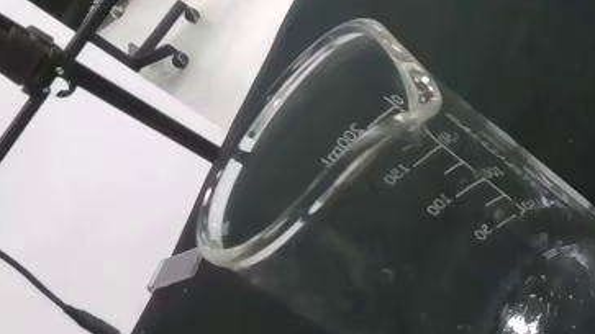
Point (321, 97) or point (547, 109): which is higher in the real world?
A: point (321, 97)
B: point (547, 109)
A
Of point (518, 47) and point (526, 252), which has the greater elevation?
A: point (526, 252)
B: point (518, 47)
A
